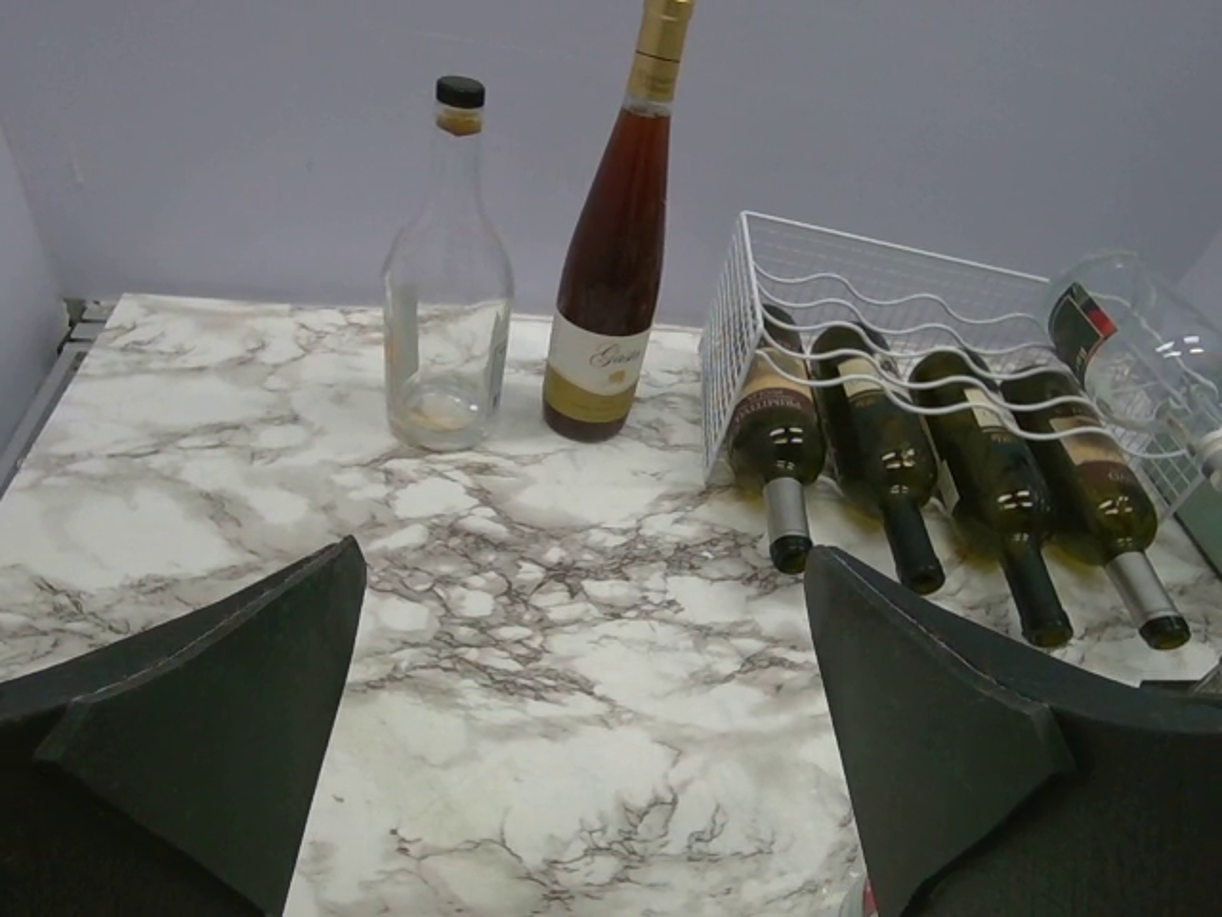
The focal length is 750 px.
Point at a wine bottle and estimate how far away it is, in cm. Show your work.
Position in the image: (613, 266)
Opposite edges: (583, 210), (663, 225)
Span in pixels = sqrt((663 - 583)^2 + (225 - 210)^2) = 81 px
Actual span ≈ 5.7 cm
Depth = focal length * actual span / span in pixels = 750 * 5.7 / 81 = 52.8 cm
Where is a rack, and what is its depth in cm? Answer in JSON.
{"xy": [927, 300], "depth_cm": 68.3}
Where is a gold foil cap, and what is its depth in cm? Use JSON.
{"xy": [663, 27], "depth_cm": 43.8}
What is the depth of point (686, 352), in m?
0.752
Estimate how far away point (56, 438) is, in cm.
51.3
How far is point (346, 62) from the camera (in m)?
0.575
